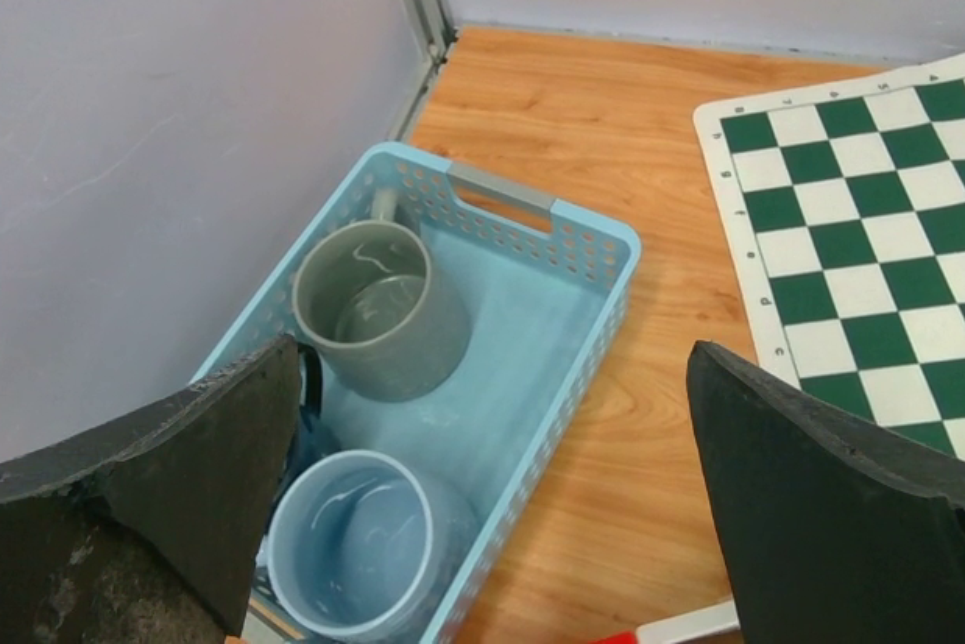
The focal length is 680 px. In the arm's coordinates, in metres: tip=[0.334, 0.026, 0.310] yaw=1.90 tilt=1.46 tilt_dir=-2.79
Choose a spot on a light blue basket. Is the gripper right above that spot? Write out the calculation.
Light blue basket: at (540, 281)
Spot straight below the gripper: (584, 572)
Offset right in the picture: about -0.021 m
Offset up in the picture: about 0.196 m
Picture right, in the arm's axes = (cos(yaw), sin(yaw)) = (cos(1.90), sin(1.90)) = (-0.323, 0.946)
Picture up, in the arm's axes = (-sin(yaw), cos(yaw)) = (-0.946, -0.323)
Move = offset right * picture right + offset up * picture up = -0.021 * (-0.323, 0.946) + 0.196 * (-0.946, -0.323) = (-0.179, -0.083) m
Goal = tip + move = (0.334, 0.026) + (-0.179, -0.083) = (0.155, -0.057) m
Length of the move = sqrt((-0.179)^2 + (-0.083)^2) = 0.197 m
Lined up (within 0.02 m)? 0.197 >= 0.02, so no
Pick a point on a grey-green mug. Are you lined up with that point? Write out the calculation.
Grey-green mug: at (379, 309)
Spot straight below the gripper: (584, 572)
Offset right in the picture: about -0.131 m
Offset up in the picture: about 0.170 m
Picture right, in the arm's axes = (cos(yaw), sin(yaw)) = (cos(1.90), sin(1.90)) = (-0.323, 0.946)
Picture up, in the arm's axes = (-sin(yaw), cos(yaw)) = (-0.946, -0.323)
Move = offset right * picture right + offset up * picture up = -0.131 * (-0.323, 0.946) + 0.170 * (-0.946, -0.323) = (-0.119, -0.179) m
Goal = tip + move = (0.334, 0.026) + (-0.119, -0.179) = (0.215, -0.153) m
Length of the move = sqrt((-0.119)^2 + (-0.179)^2) = 0.215 m
Lined up (within 0.02 m)? 0.215 >= 0.02, so no
